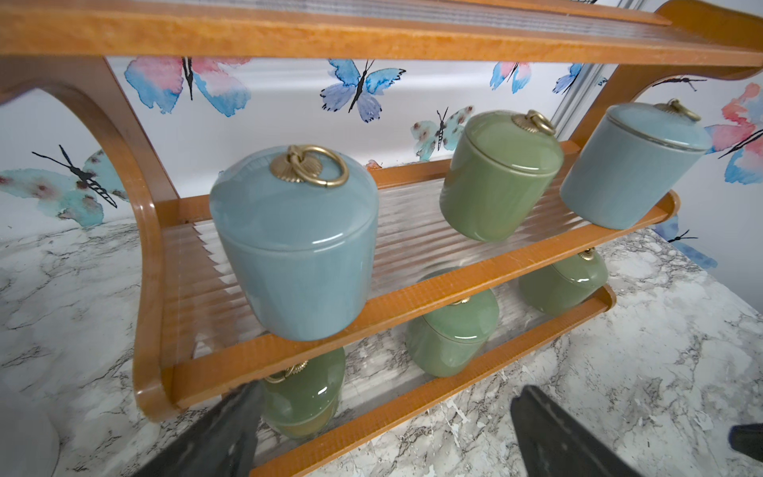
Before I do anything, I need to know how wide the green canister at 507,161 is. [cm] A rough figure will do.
7 cm
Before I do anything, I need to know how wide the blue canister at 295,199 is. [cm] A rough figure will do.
7 cm
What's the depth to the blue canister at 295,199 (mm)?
107 mm
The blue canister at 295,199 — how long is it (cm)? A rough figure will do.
10 cm
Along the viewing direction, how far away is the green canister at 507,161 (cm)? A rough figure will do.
18 cm
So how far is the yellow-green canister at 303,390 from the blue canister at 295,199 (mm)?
148 mm
